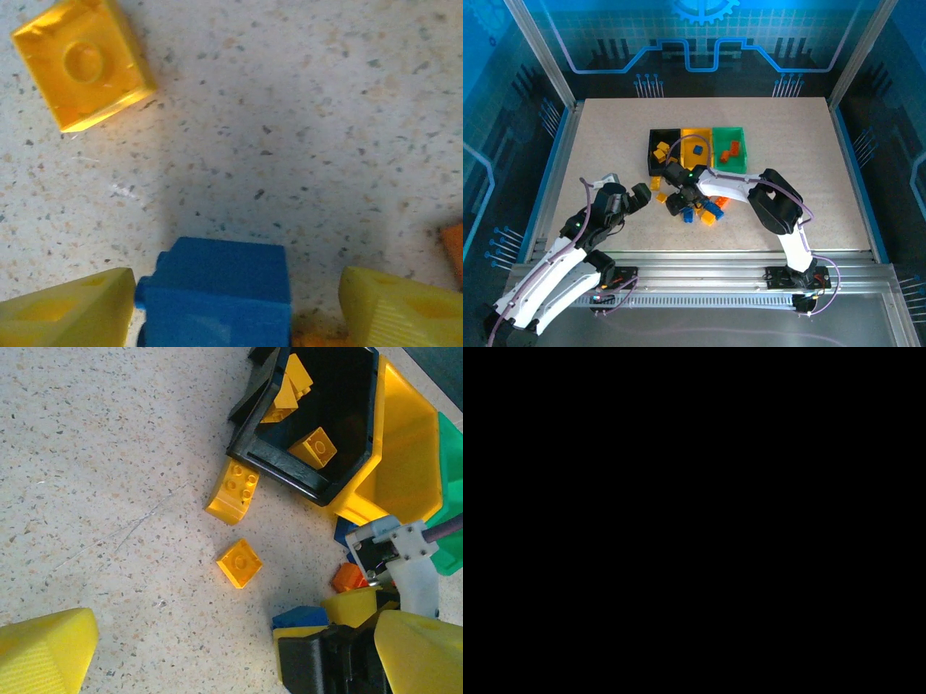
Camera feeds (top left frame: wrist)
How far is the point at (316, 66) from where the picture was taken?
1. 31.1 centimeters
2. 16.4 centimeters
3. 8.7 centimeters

3. 8.7 centimeters

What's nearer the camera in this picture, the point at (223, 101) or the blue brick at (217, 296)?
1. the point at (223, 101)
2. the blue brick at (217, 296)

2. the blue brick at (217, 296)

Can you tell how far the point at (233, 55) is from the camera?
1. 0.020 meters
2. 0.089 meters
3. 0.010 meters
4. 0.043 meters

2. 0.089 meters

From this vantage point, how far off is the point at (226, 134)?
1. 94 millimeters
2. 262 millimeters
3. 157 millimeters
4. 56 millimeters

1. 94 millimeters

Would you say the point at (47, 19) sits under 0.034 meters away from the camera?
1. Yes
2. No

2. No

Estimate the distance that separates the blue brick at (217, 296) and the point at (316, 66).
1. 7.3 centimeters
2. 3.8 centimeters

1. 7.3 centimeters

